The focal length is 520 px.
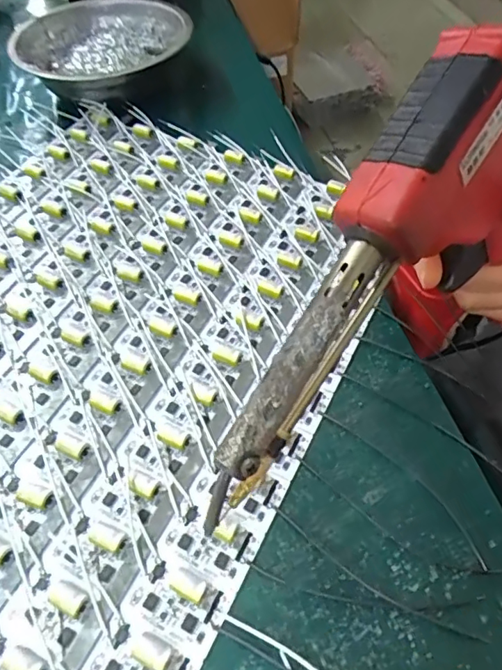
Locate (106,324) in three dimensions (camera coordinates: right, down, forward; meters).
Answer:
(-0.072, -0.005, 0.257)

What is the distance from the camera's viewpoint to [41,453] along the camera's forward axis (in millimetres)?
218

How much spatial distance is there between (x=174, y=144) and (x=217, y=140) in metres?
0.030

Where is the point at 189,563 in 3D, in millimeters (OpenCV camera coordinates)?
(-23, 84, 191)

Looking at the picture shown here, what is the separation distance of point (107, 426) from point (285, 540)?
89mm

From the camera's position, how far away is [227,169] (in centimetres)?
32.7

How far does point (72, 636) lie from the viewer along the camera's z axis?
179 millimetres

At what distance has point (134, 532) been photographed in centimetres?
19.7

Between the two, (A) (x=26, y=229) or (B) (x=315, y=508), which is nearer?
(B) (x=315, y=508)

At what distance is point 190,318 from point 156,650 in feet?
0.461

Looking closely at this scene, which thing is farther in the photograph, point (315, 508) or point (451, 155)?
point (315, 508)

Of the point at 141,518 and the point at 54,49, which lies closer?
the point at 141,518

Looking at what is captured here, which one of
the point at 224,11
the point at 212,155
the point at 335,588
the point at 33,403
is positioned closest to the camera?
the point at 335,588

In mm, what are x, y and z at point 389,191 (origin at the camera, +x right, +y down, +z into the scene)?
(43, -44, 159)

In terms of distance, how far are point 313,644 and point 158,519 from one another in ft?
0.231

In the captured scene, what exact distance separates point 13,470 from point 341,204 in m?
0.168

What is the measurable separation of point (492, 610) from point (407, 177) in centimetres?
14.9

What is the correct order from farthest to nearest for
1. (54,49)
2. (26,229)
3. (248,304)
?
(54,49)
(26,229)
(248,304)

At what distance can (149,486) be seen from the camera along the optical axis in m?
0.201

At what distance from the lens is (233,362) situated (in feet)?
0.770

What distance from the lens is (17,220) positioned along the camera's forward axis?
30.7 cm

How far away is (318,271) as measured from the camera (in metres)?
0.272

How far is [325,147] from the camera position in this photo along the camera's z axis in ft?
5.145
